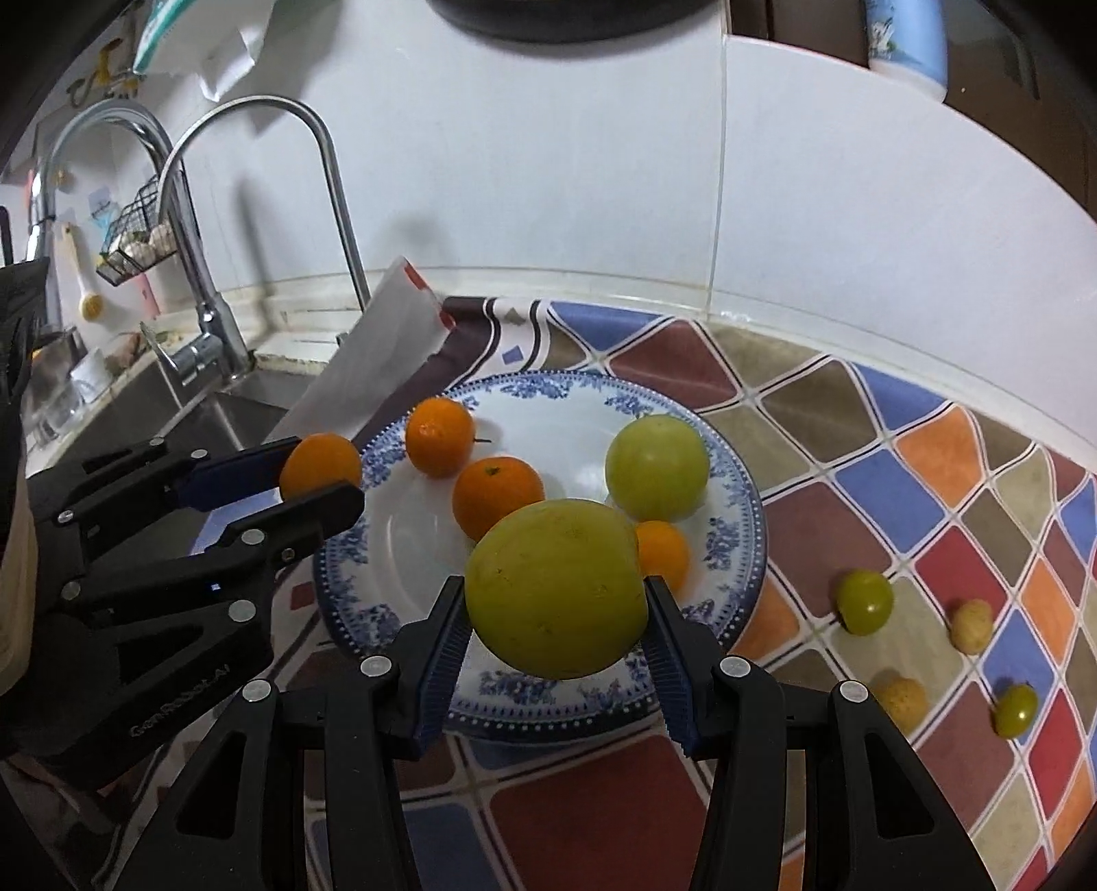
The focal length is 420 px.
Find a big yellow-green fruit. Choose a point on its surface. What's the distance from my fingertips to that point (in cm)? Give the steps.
Where the fingertips would meet: at (558, 587), depth ≈ 12.9 cm
Big yellow-green fruit: at (554, 586), depth ≈ 8.5 cm
Forward = object depth - fingertip depth = 8.5 - 12.9 = -4.4 cm
Right of the fingertips ≈ -0.1 cm
Down from the fingertips ≈ -1.3 cm
Straight-line distance = √(forward² + right² + down²) = √((-4.4)² + (-0.1)² + (-1.3)²) = 4.6 cm
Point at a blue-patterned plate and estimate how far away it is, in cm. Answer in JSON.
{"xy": [382, 574], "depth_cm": 17.6}
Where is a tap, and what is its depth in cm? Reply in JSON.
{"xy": [219, 345], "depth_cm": 34.4}
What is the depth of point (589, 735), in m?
0.119
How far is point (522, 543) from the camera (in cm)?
9.3
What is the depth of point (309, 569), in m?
0.185
